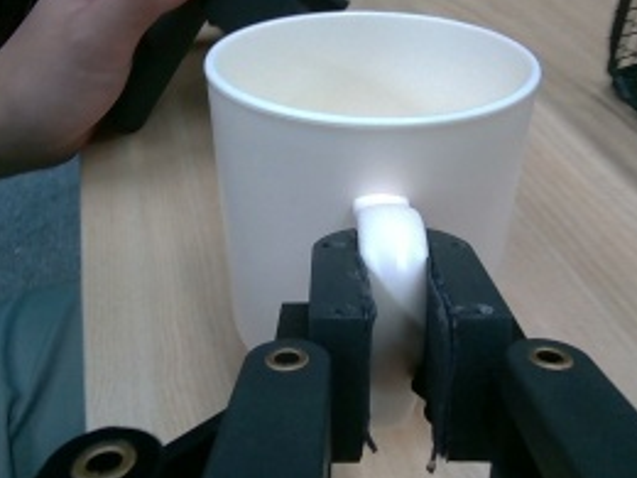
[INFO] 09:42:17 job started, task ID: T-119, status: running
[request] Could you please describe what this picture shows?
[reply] A black two-fingered gripper is holding the handle of a white mug on a light wooden table, with part of a person's hand visible at the upper left.
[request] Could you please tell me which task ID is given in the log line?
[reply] The task ID is T-119.
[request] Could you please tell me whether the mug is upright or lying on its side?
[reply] The mug is upright.
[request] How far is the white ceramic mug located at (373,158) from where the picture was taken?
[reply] The depth of the white ceramic mug located at (373,158) is 3.8in.
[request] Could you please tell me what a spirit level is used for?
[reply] A spirit level is used to check whether a surface is perfectly horizontal or vertical.
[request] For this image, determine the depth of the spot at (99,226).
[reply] Judging by eye, the spot at (99,226) is 9.7in from the camera.
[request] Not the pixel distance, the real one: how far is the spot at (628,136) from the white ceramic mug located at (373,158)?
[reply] The Euclidean distance from the spot at (628,136) to the white ceramic mug located at (373,158) measures 7.8in.
